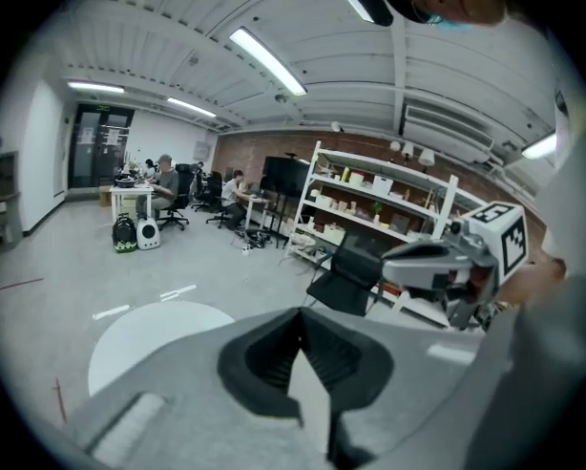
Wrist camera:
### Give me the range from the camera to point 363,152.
2.26 m

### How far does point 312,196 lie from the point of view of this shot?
2.29 m

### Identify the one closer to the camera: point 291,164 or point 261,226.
point 291,164

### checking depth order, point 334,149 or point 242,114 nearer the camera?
point 334,149

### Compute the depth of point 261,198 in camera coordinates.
3.25 m

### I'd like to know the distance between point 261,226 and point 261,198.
0.68 m

